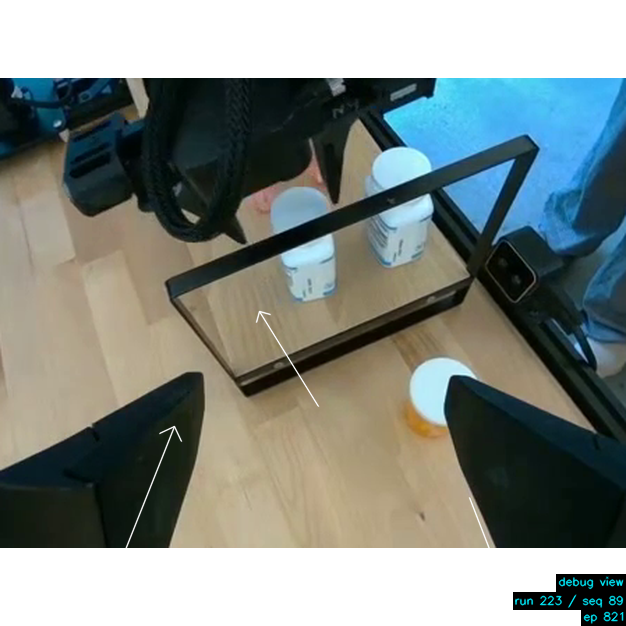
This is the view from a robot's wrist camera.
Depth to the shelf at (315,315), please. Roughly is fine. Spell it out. thirty-five centimetres
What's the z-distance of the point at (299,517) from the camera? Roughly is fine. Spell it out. thirty-three centimetres
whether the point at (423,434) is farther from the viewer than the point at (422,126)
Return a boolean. false
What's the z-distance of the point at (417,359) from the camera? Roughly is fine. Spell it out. thirty-eight centimetres
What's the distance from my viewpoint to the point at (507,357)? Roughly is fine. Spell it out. thirty-eight centimetres
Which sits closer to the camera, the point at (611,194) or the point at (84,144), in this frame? the point at (84,144)
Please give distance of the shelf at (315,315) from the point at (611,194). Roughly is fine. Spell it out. ninety-four centimetres
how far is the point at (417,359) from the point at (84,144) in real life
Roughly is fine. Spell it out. twenty-nine centimetres
